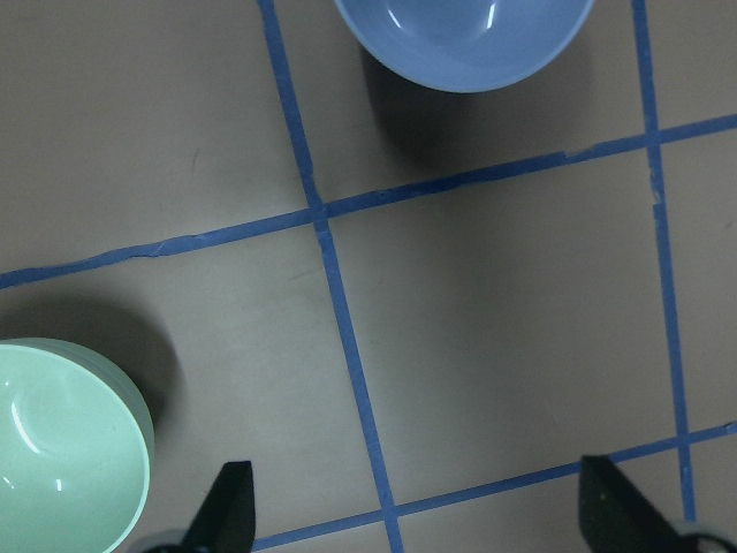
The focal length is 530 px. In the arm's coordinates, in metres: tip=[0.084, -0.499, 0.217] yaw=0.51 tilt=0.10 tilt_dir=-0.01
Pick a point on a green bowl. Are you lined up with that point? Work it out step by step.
Green bowl: pixel (75, 419)
Where the gripper would land: (363, 309)
Error right in the picture ≈ -0.200 m
Error up in the picture ≈ -0.067 m
Picture right, in the arm's axes = (cos(yaw), sin(yaw)) = (cos(0.51), sin(0.51)) = (0.873, 0.488)
Picture up, in the arm's axes = (-sin(yaw), cos(yaw)) = (-0.488, 0.873)
Move = error right · picture right + error up · picture up = -0.200 · (0.873, 0.488) + (-0.067) · (-0.488, 0.873) = (-0.142, -0.156) m
New position = tip + move = (0.084, -0.499) + (-0.142, -0.156) = (-0.058, -0.655) m
Distance to move = √((-0.142)² + (-0.156)²) = 0.211 m
Lined up (within 0.02 m)? 0.211 ≥ 0.02, so no
